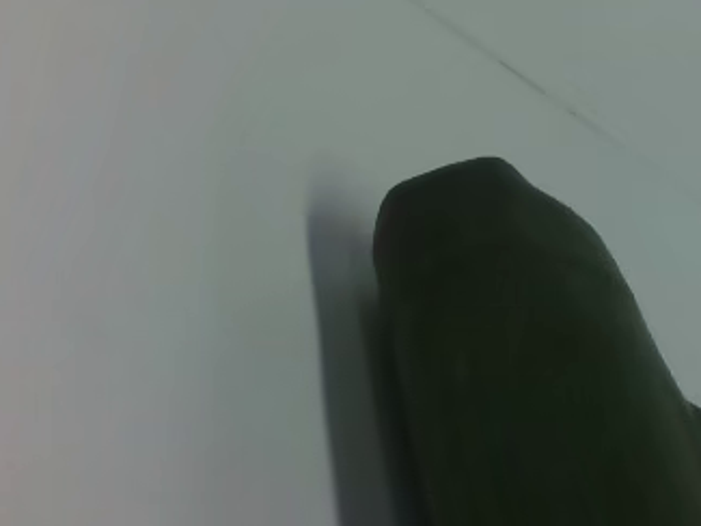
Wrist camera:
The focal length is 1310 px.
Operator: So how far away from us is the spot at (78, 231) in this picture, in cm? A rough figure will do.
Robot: 22
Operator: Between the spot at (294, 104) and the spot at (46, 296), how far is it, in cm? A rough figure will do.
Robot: 9
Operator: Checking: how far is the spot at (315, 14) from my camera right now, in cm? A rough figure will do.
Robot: 31
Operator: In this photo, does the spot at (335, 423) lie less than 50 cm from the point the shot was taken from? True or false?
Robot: True.
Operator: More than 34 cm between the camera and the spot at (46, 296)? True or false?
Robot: False.
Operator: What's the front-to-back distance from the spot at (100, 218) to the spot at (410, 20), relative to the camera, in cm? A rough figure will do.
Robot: 12
